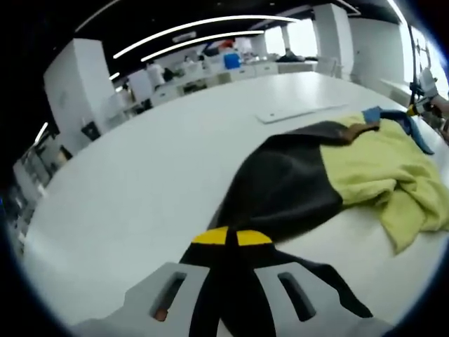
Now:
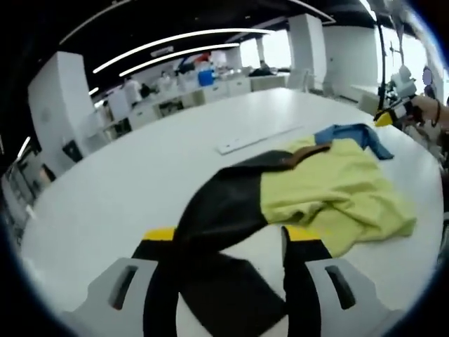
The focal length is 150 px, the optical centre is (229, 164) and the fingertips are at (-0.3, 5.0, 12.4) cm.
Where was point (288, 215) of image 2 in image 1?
[372, 193]
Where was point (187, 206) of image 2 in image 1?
[235, 177]
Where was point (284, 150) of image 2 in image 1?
[339, 123]
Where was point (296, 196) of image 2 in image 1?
[370, 171]
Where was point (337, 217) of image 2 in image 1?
[406, 200]
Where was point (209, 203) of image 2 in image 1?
[267, 174]
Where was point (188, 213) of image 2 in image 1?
[237, 186]
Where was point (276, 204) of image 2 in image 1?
[349, 180]
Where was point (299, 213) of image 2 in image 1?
[384, 191]
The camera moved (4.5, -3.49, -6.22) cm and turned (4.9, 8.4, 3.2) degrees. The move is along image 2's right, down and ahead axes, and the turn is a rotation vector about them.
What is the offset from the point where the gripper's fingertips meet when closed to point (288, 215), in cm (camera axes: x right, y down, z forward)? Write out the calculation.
Same point in image 1: (372, 193)
Lens distortion: too large to triangulate
Estimated depth ≈ 17.1 cm
Right of the camera ≈ 7.4 cm
Down from the camera ≈ 6.3 cm
From the fingertips = (right, down, depth) - fingertips = (7.4, 6.3, 17.1) - (-0.3, 5.0, 12.4) = (7.7, 1.3, 4.7) cm
Between the fingers? no
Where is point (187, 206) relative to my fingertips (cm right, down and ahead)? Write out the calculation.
Same point in image 1: (235, 177)
Lens distortion: too large to triangulate
Estimated depth ≈ 21.0 cm
Right of the camera ≈ -6.2 cm
Down from the camera ≈ 6.1 cm
From the fingertips = (right, down, depth) - fingertips = (-6.2, 6.1, 21.0) - (-0.3, 5.0, 12.4) = (-5.9, 1.1, 8.6) cm
Between the fingers? no
